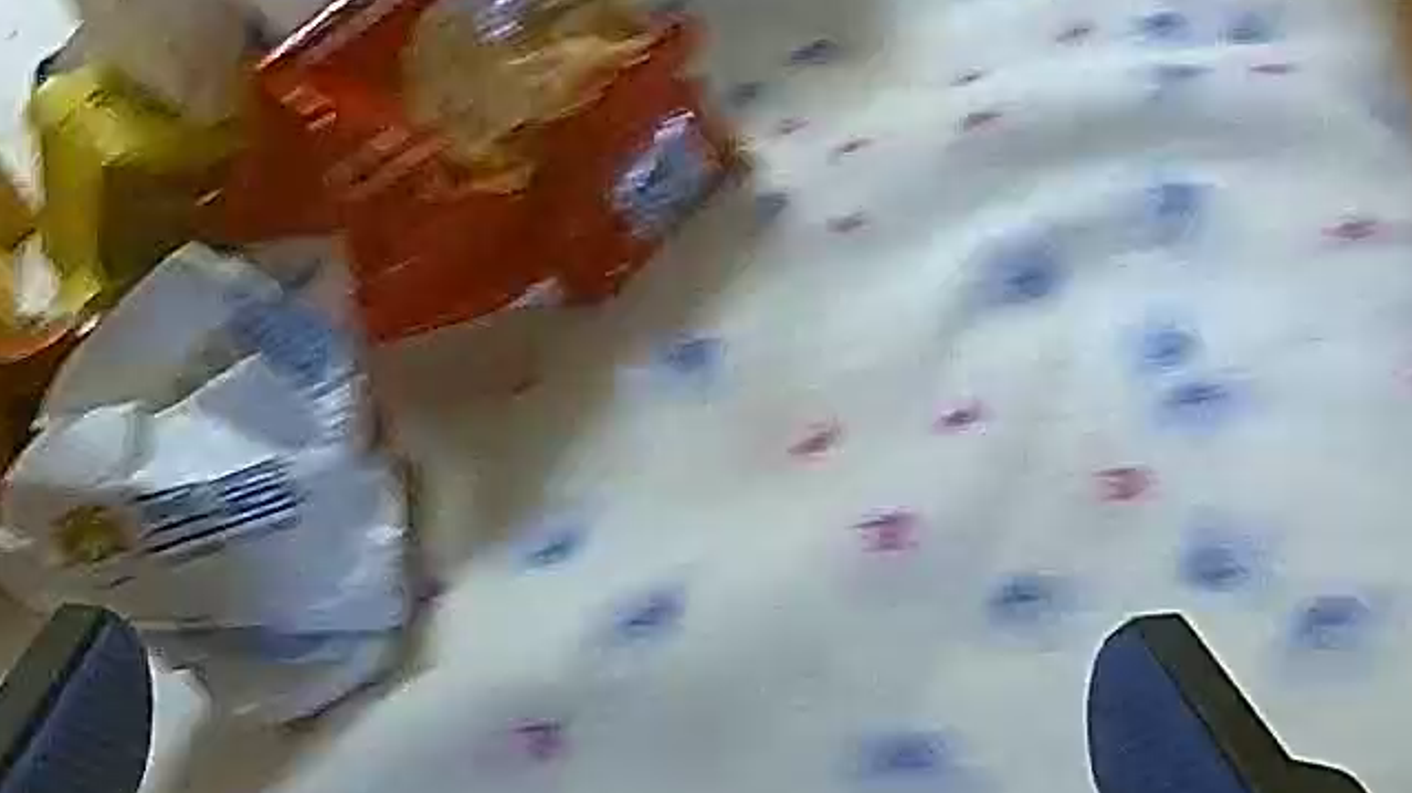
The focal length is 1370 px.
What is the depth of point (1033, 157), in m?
0.207
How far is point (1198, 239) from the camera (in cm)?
18.3
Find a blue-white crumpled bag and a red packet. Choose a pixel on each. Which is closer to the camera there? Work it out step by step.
Blue-white crumpled bag: at (226, 484), depth ≈ 17.1 cm
Red packet: at (491, 131), depth ≈ 22.0 cm
Comparison: 17.1 < 22.0
Closer to the camera: blue-white crumpled bag
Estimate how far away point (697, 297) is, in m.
0.216
